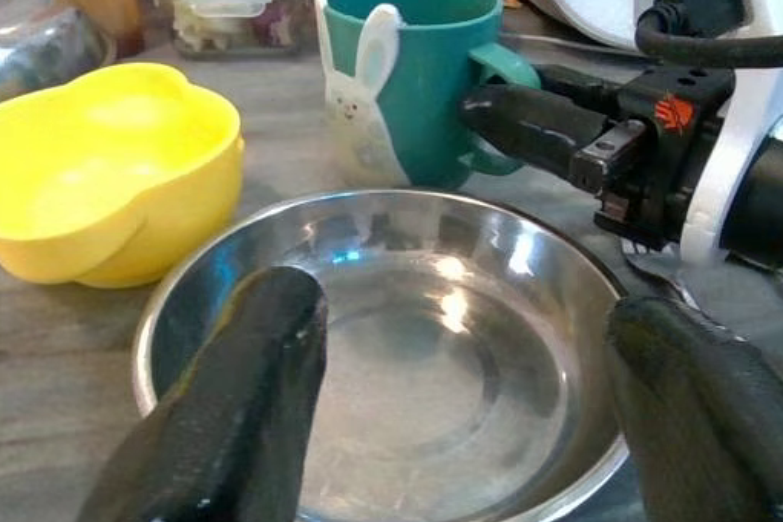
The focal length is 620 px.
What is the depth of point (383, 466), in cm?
19.7
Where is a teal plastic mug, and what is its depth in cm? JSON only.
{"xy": [406, 35], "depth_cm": 24.3}
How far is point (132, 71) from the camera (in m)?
0.298
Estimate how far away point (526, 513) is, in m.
0.153
